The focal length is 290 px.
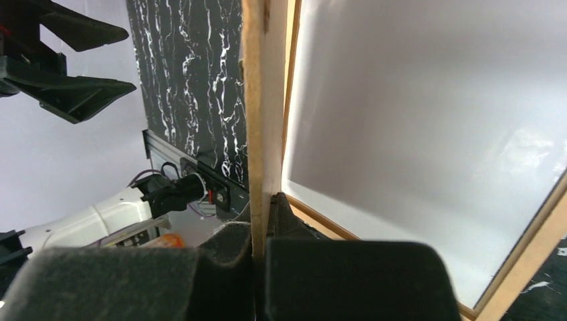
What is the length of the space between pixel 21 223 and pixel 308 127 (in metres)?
0.770

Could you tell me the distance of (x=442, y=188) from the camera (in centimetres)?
31.0

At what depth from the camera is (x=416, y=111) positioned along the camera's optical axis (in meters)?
0.305

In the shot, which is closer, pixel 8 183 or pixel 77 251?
pixel 77 251

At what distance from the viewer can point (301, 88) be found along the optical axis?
40.0cm

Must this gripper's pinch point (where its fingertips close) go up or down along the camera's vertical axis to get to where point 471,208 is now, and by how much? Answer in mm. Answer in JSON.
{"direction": "down", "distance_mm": 29}

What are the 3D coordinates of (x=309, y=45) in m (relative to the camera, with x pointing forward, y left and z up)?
(0.370, -0.033, 0.151)

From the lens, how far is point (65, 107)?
13.02 inches

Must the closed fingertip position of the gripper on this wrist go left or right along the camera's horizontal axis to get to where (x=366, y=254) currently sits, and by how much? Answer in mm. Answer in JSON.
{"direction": "right", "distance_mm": 17}

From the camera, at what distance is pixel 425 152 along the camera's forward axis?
31.2 centimetres

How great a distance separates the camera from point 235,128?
1.773 feet

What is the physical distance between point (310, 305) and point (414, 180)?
0.335 metres

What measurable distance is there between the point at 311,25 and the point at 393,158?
7.56 inches

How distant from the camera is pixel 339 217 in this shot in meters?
0.423

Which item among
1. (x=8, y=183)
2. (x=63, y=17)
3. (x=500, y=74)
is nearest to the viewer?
(x=500, y=74)

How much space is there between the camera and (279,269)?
0.032 metres

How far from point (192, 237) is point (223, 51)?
57.9cm

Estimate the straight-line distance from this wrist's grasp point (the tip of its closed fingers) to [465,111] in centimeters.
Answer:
22.9

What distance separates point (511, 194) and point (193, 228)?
0.757 meters

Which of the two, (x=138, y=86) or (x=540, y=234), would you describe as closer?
(x=540, y=234)

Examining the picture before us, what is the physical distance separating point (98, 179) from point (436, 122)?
851mm

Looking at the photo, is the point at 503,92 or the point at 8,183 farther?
the point at 8,183

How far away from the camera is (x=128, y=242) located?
94.4 centimetres

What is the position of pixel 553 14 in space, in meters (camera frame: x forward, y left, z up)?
(0.216, -0.202, 0.112)

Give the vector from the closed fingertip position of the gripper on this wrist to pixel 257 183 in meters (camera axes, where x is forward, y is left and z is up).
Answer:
(-0.065, 0.000, 0.012)

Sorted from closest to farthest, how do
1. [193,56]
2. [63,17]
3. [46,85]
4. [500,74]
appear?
[500,74] → [46,85] → [63,17] → [193,56]

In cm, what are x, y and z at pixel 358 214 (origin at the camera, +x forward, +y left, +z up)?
(39.9, -10.2, -7.0)
